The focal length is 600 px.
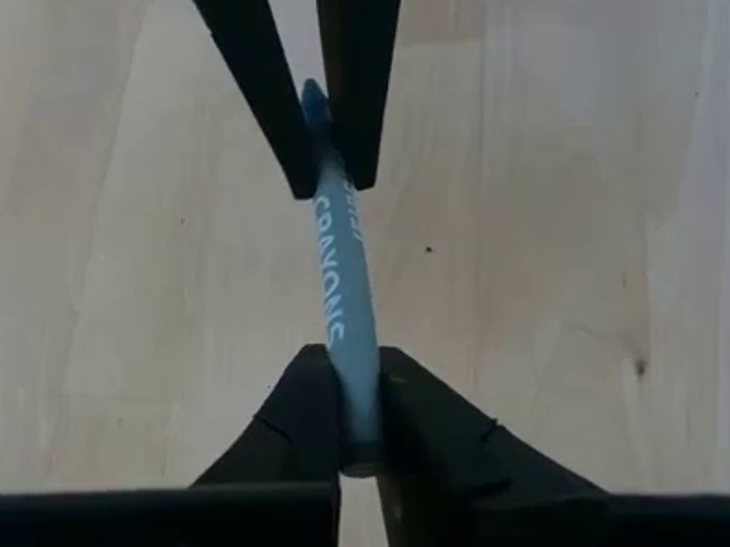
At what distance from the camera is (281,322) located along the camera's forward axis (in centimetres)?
19.7

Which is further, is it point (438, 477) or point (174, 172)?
point (174, 172)

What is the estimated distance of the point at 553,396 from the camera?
17.6 cm

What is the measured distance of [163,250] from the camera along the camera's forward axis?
0.699 ft

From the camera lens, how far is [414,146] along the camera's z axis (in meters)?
0.21

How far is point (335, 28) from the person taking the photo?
0.10 metres

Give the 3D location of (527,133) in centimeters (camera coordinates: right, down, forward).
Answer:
(5.2, -4.6, 20.2)

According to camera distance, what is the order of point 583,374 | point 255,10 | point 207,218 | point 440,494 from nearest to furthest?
point 440,494 → point 255,10 → point 583,374 → point 207,218

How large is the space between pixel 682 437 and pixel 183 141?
0.19 meters

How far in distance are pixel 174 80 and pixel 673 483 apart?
21.9 cm

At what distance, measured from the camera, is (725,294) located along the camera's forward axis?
0.18 metres

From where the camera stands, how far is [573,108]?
20.2cm

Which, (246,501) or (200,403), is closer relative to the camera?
(246,501)

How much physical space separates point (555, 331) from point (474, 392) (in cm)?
3.0

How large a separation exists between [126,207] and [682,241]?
188mm

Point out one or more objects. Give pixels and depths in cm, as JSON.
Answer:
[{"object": "grey-blue crayon", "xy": [337, 261], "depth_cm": 10.6}]

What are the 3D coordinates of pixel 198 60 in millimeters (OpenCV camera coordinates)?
(-68, -87, 238)

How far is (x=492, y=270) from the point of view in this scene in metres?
0.19
